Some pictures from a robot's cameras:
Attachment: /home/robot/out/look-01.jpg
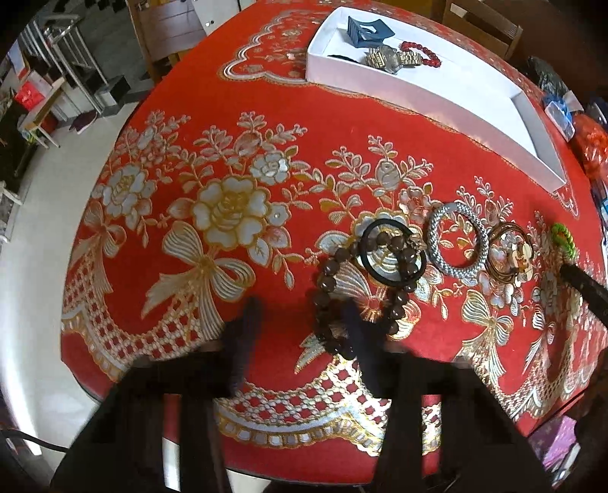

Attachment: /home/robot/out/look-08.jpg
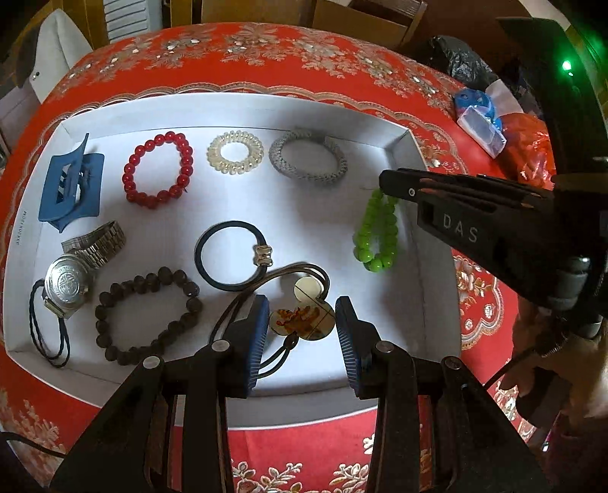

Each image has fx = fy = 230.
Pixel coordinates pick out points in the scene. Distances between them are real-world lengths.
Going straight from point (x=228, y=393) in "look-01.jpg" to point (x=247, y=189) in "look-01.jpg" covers 12.0 centimeters.
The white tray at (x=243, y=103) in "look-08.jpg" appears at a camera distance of 15.3 centimeters.
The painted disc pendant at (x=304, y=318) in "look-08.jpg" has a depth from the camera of 12.5 centimeters.
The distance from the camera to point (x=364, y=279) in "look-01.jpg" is 13.4 centimeters.
